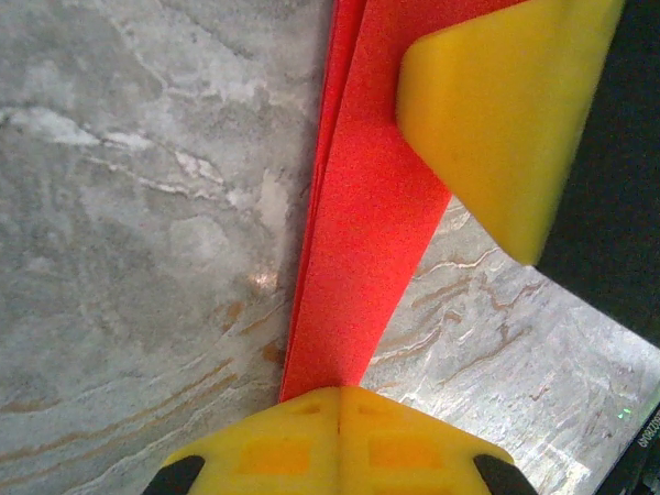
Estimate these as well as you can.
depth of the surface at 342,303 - 83 millimetres
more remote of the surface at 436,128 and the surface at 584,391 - The surface at 584,391
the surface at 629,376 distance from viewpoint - 248 millimetres
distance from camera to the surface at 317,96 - 72 millimetres
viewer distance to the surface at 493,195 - 60 millimetres
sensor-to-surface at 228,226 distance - 68 millimetres
